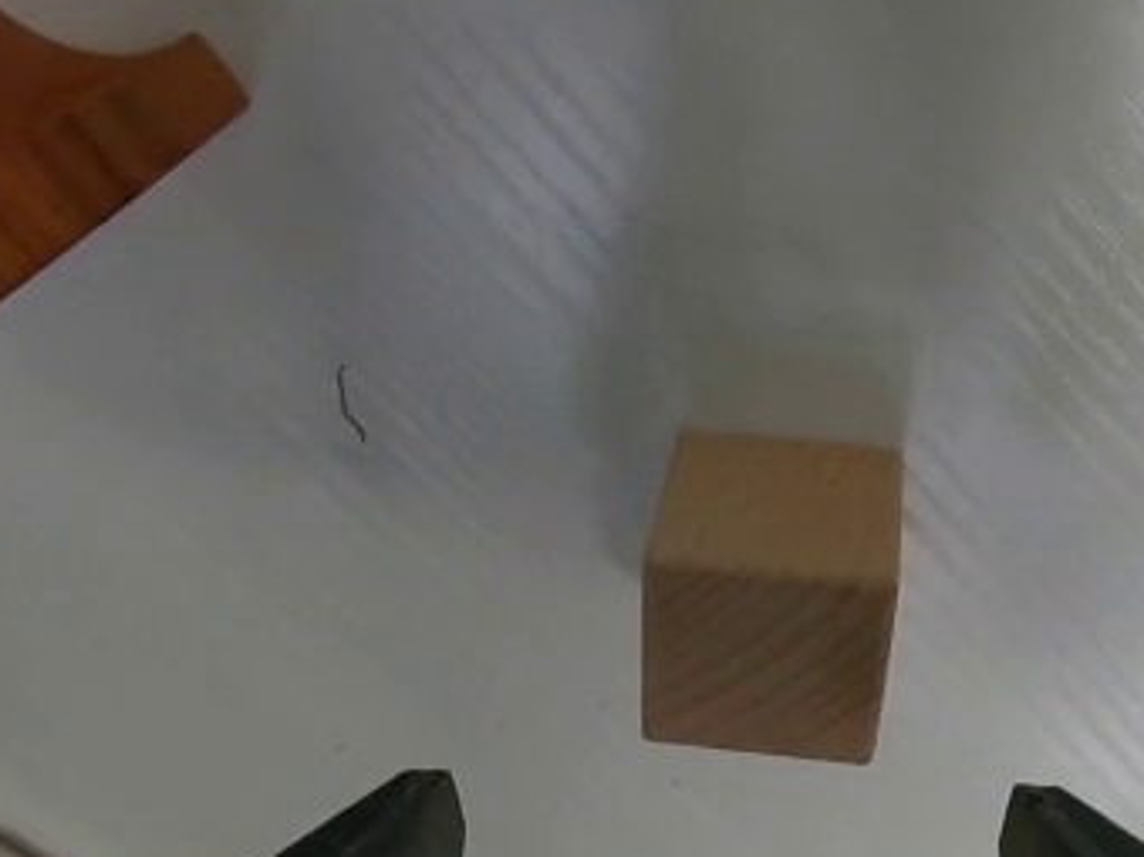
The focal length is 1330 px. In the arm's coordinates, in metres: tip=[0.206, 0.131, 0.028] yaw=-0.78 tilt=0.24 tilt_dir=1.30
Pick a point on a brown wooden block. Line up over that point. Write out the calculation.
Brown wooden block: pixel (774, 538)
Going straight down, the gripper lands at: (737, 705)
Error right in the picture: about 0.004 m
Error up in the picture: about 0.020 m
Picture right, in the arm's axes = (cos(yaw), sin(yaw)) = (cos(-0.78), sin(-0.78)) = (0.711, -0.703)
Picture up, in the arm's axes = (-sin(yaw), cos(yaw)) = (0.703, 0.711)
Move = error right * picture right + error up * picture up = 0.004 * (0.711, -0.703) + 0.020 * (0.703, 0.711) = (0.017, 0.011) m
Goal = tip + move = (0.206, 0.131) + (0.017, 0.011) = (0.223, 0.142) m
Distance to move = sqrt(0.017^2 + 0.011^2) = 0.02025 m
Lined up to begin with (within 0.02 m)? 0.02025 >= 0.02, so no
